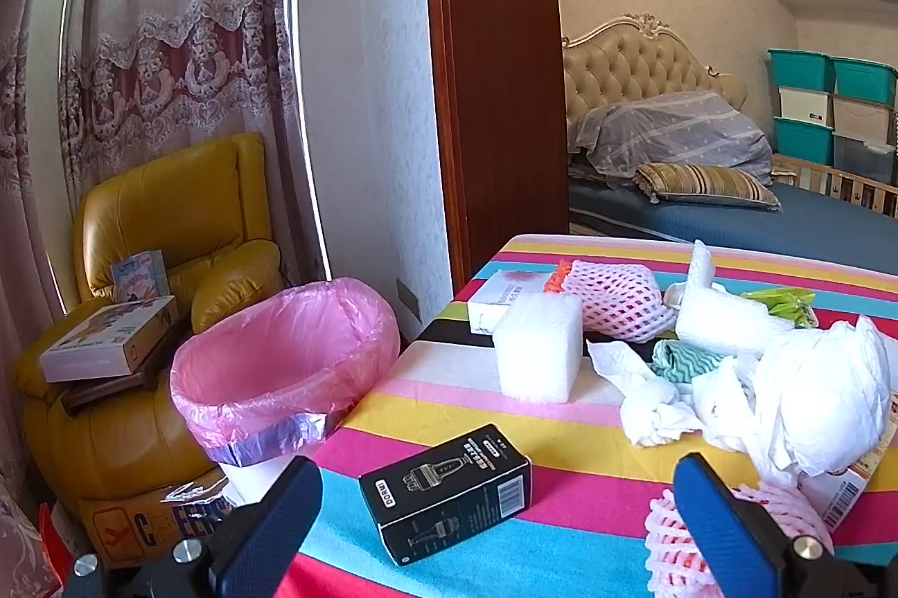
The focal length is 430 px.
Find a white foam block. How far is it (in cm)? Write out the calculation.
Pixel: (535, 339)
Edge pixels: (537, 293), (537, 402)
Apparent span = 402 - 293 = 109 px
Physical span: about 8.3 cm
Depth = focal length * physical span / apparent span = 430 * 8.3 / 109 = 32.7 cm
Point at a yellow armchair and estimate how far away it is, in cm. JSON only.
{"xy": [197, 202], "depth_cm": 113.7}
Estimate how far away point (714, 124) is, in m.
1.79
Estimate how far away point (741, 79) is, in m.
2.44
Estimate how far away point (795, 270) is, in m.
0.51
